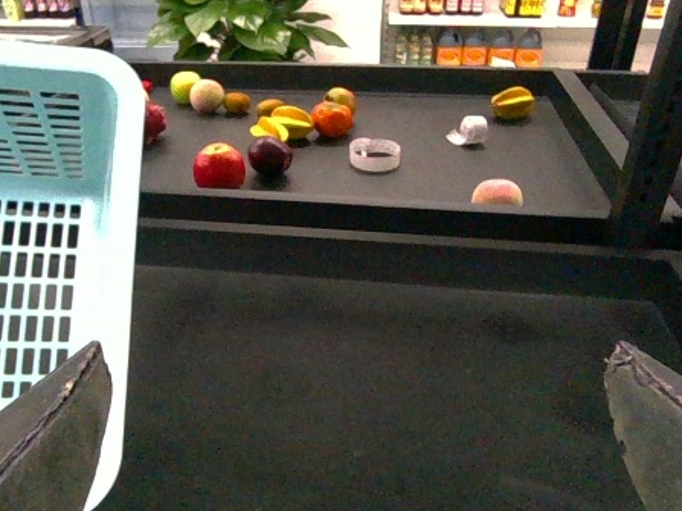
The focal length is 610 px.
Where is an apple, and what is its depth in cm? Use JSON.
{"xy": [218, 167], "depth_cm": 107.4}
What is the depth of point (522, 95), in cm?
134.8
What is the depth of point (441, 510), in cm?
56.0
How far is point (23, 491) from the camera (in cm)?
7.4
